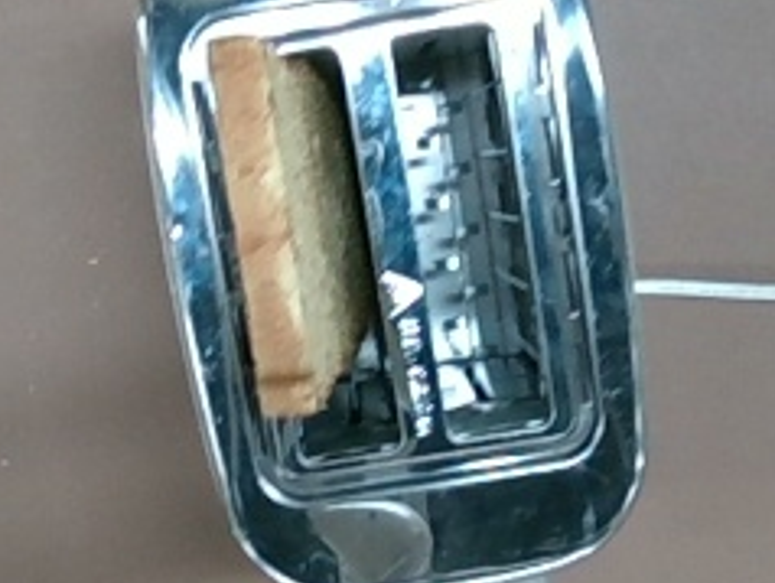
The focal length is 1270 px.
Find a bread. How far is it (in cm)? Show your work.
Pixel: (291, 187)
Edge pixels: (271, 52), (325, 402)
Size in pixels = √((325 − 271)² + (402 − 52)²) = 354 px
Actual size ≈ 11.4 cm
Distance = focal length × actual size / size in pixels = 1270 × 11.4 / 354 = 40.9 cm
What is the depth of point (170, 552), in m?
0.619
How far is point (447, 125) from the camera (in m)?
0.439
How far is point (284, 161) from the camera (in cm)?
39.9
